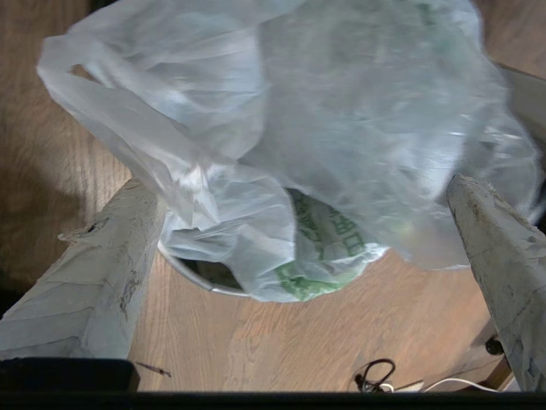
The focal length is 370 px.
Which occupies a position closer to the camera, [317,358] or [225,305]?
[225,305]

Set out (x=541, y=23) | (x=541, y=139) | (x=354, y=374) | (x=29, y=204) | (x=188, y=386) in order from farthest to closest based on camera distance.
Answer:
(x=354, y=374) > (x=188, y=386) > (x=541, y=23) > (x=29, y=204) > (x=541, y=139)

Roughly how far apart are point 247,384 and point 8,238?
642 millimetres

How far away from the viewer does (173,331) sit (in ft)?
2.337

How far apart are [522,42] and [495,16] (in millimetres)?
82

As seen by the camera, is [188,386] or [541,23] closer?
[541,23]

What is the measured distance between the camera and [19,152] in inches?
16.73

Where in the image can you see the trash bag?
(312,113)

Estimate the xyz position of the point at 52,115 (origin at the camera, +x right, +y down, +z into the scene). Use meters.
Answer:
(-0.250, -0.100, 0.418)

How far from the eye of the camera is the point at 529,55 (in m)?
0.630

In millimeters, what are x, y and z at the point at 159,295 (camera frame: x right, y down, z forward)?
(-199, 158, 647)

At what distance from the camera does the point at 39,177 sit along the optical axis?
0.448 m

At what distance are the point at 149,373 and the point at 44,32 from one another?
0.629 m

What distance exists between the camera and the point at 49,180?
0.453 m

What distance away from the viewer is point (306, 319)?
859mm

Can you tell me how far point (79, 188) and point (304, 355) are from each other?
0.691 m

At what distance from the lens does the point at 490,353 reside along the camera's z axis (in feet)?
4.475

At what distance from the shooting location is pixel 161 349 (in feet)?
2.375
